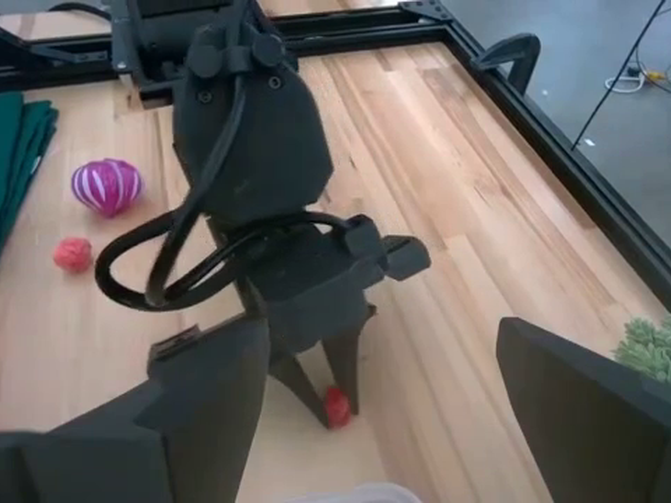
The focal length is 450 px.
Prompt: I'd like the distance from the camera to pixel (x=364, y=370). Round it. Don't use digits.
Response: Thirty-three centimetres.

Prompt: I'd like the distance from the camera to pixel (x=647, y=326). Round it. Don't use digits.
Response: Twenty-six centimetres.

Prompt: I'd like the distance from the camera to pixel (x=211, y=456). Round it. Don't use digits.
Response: Seven centimetres.

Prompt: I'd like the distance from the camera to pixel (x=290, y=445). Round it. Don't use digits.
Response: Thirty centimetres.

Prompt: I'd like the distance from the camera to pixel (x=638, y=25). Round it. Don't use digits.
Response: Two hundred forty-four centimetres.

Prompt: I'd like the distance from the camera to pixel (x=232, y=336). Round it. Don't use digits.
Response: Nine centimetres.

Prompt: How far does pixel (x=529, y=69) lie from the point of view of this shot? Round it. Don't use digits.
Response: Sixty centimetres.

